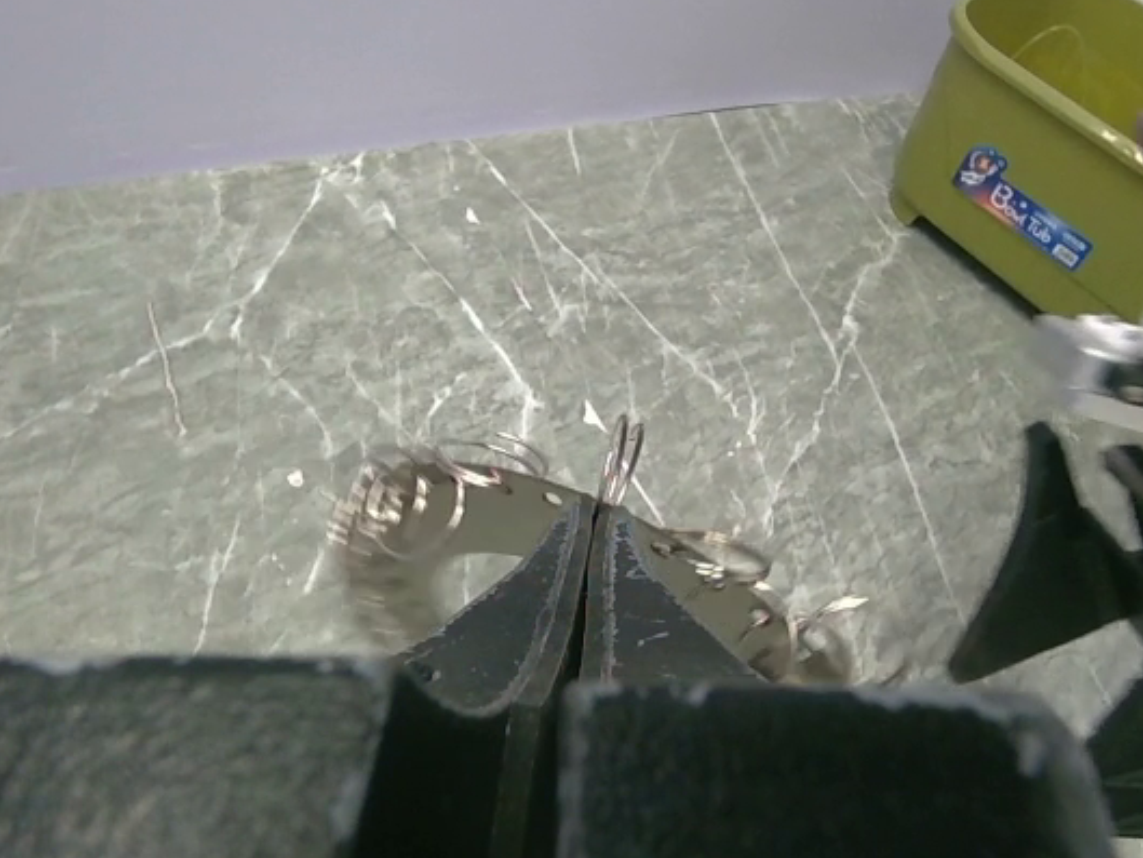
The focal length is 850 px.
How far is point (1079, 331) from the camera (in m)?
0.283
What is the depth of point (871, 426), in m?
0.582
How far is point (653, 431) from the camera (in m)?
0.535
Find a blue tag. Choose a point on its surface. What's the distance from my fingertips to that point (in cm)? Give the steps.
Where the fingertips would meet: pixel (598, 521), depth ≈ 14.9 cm
Blue tag: pixel (977, 178), depth ≈ 66.2 cm
Forward = object depth − fingertip depth = 66.2 − 14.9 = 51.3 cm
Right of the fingertips ≈ 27.8 cm
Down from the fingertips ≈ -20.8 cm
Total distance = √(forward² + right² + down²) = √(51.3² + 27.8² + (-20.8)²) = 61.9 cm
